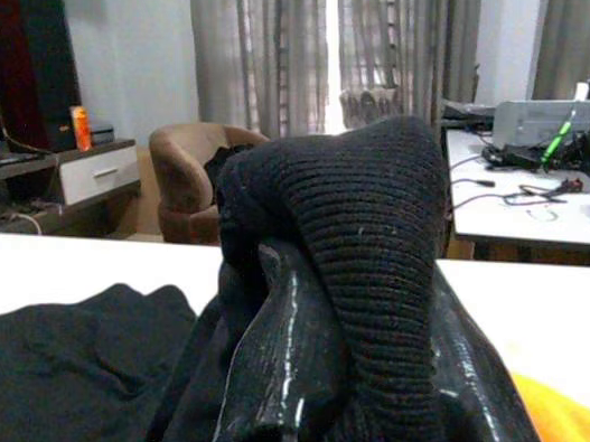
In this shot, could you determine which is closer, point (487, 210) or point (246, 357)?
point (246, 357)

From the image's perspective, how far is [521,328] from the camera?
0.463m

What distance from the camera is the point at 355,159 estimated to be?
0.069 m

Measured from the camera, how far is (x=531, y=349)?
426 millimetres

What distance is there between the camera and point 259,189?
82 millimetres

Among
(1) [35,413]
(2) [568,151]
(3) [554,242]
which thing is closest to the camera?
(1) [35,413]

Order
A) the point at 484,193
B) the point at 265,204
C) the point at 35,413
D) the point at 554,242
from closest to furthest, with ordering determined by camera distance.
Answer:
the point at 265,204 → the point at 35,413 → the point at 554,242 → the point at 484,193

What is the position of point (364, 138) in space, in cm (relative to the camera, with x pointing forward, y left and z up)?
(7.4, -1.2, 1.4)

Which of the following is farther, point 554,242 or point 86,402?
point 554,242

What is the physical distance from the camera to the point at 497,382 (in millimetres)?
63

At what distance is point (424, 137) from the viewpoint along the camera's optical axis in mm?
77

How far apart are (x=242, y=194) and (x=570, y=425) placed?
0.783ft

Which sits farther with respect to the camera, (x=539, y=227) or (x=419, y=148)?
(x=539, y=227)

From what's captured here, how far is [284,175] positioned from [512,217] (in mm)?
876

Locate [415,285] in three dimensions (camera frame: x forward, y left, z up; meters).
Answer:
(0.063, -0.017, -0.009)

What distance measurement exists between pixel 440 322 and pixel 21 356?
50.5cm

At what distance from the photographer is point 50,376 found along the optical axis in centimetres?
43.3

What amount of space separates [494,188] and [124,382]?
2.906 ft

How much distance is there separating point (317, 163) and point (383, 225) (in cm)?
1.5

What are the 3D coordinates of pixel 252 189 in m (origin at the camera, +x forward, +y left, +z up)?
(0.084, 0.008, 0.006)

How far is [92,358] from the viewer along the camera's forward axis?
0.450 m

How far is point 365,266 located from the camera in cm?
6.3
